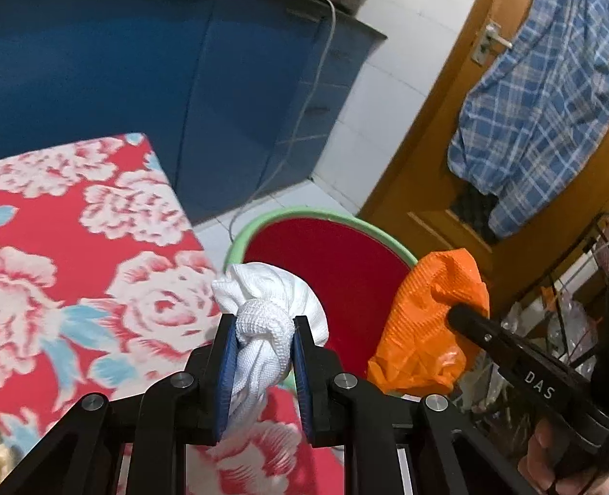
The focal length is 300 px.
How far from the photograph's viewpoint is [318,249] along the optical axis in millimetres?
404

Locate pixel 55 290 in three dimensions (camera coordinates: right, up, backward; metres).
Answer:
(-0.179, -0.033, -0.159)

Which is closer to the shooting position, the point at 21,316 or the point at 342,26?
the point at 21,316

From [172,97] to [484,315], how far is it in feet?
2.121

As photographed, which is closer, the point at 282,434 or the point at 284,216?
the point at 282,434

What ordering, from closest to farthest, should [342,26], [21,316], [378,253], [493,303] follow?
[21,316]
[378,253]
[342,26]
[493,303]

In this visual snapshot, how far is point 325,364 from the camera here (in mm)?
89

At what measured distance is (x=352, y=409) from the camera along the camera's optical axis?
6.7 centimetres

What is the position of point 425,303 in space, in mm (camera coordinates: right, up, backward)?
(88, -40, -199)

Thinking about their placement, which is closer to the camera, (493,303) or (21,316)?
(21,316)

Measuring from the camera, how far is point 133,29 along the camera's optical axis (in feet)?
1.127

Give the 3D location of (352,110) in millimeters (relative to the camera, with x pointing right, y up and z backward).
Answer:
(216, 572, -1146)

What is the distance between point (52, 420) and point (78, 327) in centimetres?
6.9

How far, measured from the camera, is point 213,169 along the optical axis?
0.814 m

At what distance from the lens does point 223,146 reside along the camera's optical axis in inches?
30.61

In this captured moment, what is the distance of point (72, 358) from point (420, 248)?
3.987 feet

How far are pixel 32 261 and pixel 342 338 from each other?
0.440 meters

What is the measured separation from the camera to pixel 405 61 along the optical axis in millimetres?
927

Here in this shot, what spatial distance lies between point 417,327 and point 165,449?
0.183m

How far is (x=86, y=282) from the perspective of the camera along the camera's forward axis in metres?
0.176

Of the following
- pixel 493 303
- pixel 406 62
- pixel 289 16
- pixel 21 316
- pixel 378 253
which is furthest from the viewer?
pixel 493 303

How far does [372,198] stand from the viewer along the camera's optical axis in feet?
4.042

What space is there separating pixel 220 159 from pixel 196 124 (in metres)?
0.174
